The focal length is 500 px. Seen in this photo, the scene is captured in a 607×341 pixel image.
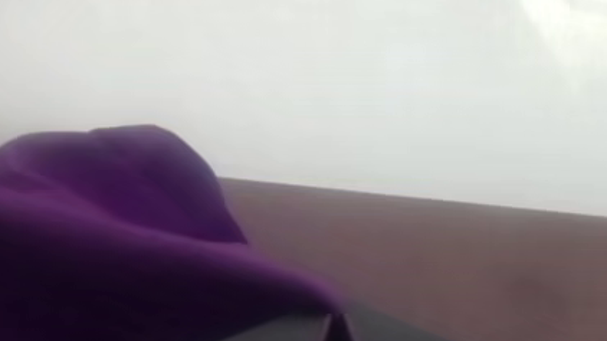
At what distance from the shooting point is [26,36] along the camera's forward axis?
1.338ft

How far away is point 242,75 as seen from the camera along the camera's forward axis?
0.355 meters

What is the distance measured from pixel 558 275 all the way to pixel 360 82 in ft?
0.625

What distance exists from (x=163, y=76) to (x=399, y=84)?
0.180 m

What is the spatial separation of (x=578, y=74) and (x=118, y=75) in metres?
0.349

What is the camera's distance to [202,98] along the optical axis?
1.207 ft

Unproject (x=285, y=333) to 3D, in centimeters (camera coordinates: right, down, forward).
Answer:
(-0.3, 2.6, 7.8)

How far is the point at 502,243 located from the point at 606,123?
16.4 centimetres

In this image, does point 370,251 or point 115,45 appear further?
point 115,45

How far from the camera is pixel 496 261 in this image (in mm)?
207

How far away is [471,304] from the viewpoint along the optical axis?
19.9 centimetres

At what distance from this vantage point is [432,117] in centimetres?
32.9

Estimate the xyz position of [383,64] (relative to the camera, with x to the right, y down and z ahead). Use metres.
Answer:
(0.053, -0.072, 0.326)

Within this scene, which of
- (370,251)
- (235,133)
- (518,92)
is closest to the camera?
(370,251)

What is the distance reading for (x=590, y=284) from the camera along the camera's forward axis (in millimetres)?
190

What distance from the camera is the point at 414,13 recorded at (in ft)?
0.995

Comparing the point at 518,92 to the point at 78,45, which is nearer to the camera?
the point at 518,92

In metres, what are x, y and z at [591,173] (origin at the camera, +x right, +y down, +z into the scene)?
(0.205, 0.001, 0.311)

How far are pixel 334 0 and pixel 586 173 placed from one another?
0.214m

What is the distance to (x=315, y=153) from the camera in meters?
0.358

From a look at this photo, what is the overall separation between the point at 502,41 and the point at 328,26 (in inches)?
4.59

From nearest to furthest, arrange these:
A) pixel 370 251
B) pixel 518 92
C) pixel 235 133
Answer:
pixel 370 251, pixel 518 92, pixel 235 133
